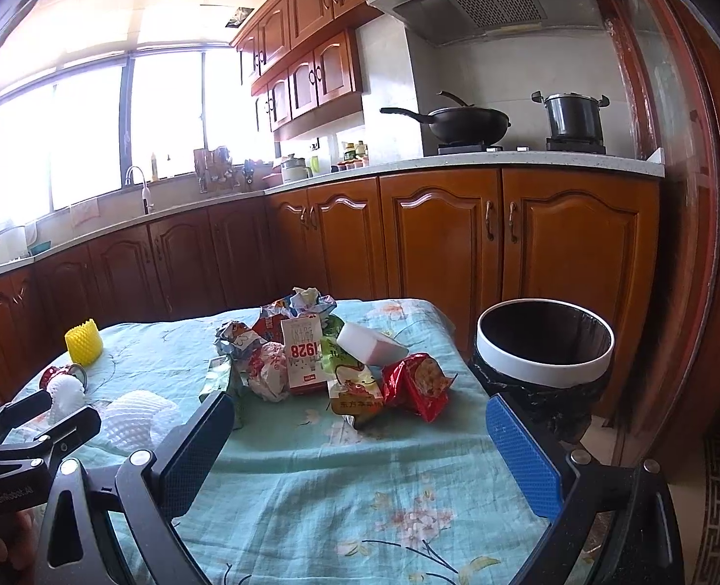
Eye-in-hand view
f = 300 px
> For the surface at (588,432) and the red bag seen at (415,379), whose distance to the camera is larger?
surface at (588,432)
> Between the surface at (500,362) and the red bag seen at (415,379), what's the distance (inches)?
5.0
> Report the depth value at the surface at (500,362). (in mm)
325
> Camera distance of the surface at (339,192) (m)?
1.249
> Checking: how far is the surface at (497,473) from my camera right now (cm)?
18.7
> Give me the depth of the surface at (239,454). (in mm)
239
